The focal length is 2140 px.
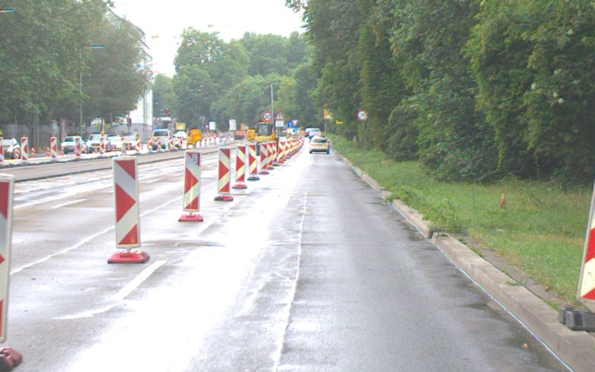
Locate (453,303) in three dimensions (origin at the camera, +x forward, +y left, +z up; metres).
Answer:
(19.05, -1.39, -1.04)

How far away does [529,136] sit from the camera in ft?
148

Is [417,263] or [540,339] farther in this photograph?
[417,263]

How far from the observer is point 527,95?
147 feet

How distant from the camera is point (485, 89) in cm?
5261

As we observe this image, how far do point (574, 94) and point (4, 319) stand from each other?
30231 mm

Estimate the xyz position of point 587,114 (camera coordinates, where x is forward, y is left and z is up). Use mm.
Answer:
(43741, -5950, 1452)

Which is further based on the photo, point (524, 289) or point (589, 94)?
point (589, 94)

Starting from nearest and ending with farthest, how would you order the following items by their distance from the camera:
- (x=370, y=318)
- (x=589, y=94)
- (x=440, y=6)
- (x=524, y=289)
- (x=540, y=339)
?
(x=540, y=339)
(x=370, y=318)
(x=524, y=289)
(x=589, y=94)
(x=440, y=6)

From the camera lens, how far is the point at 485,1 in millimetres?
53694

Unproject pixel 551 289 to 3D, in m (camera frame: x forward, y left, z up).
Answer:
(19.21, -2.28, -0.92)

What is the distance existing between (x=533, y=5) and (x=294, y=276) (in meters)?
23.7

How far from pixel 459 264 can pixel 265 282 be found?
4.10 metres

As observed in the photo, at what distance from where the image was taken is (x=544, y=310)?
17.1 m

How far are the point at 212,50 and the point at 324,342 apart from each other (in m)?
10.3

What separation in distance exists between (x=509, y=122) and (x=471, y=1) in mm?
3902

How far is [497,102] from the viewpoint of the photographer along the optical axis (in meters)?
52.1

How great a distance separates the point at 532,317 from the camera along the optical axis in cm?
1774

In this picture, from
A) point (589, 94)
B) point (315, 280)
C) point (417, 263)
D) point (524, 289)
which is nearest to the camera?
point (524, 289)

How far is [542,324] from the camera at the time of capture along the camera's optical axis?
1688 cm

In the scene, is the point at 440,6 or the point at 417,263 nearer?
the point at 417,263

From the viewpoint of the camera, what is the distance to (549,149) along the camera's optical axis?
168 feet

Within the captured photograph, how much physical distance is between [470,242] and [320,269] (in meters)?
3.82
